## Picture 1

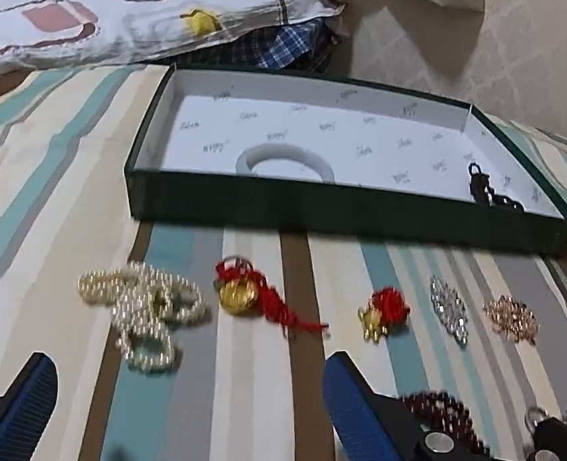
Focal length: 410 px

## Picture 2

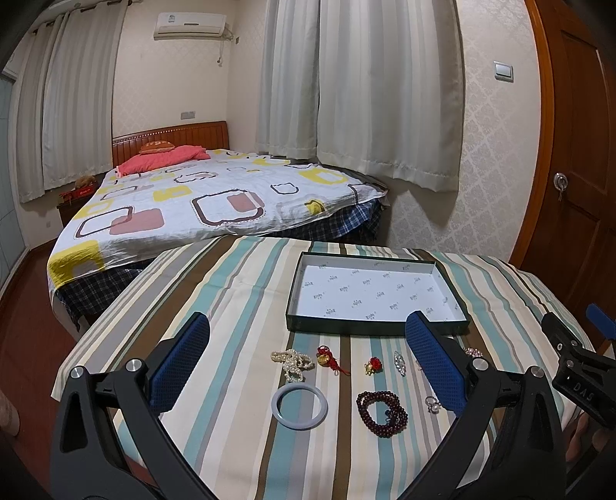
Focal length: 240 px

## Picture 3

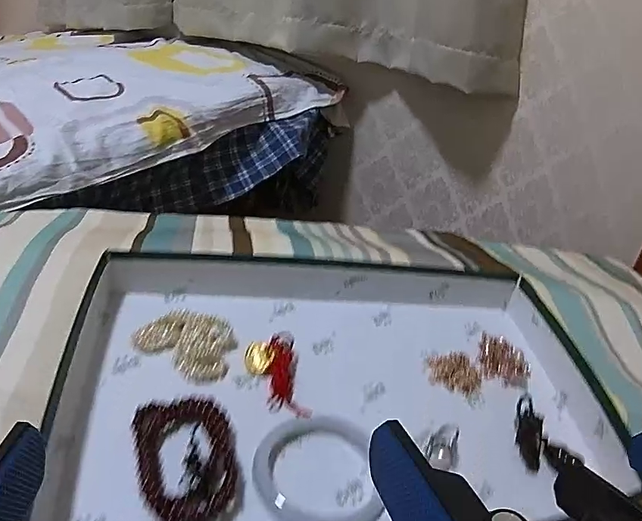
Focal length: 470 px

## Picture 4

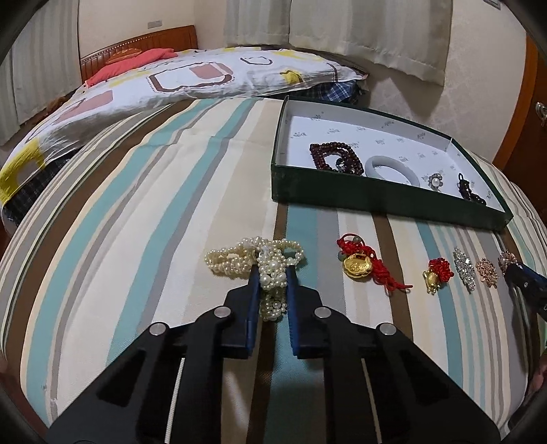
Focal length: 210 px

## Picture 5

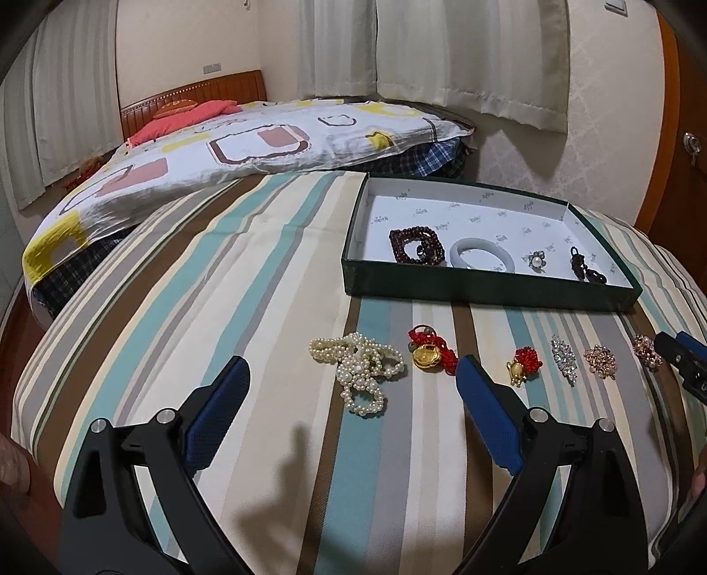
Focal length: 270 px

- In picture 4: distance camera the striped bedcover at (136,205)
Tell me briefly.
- 16.4cm from the camera.
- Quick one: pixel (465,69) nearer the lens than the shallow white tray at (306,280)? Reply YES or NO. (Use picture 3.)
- NO
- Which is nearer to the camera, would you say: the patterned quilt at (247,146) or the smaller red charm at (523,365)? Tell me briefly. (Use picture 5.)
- It looks like the smaller red charm is nearer.
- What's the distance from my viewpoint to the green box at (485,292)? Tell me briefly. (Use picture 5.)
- 20.1cm, roughly.
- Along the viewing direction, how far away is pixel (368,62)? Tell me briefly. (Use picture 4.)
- Its depth is about 71.5cm.
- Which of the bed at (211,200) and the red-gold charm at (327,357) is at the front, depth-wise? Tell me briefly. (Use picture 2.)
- Closer: the red-gold charm
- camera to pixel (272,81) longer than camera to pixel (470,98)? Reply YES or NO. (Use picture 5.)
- YES
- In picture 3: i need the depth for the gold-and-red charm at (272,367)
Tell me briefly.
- 26.8cm from the camera.
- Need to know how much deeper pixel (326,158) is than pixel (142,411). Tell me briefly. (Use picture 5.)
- About 50.1cm further away.
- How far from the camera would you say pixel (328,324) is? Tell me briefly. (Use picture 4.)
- 7.0cm or so.
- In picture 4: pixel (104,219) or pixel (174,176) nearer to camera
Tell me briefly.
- That would be pixel (104,219).
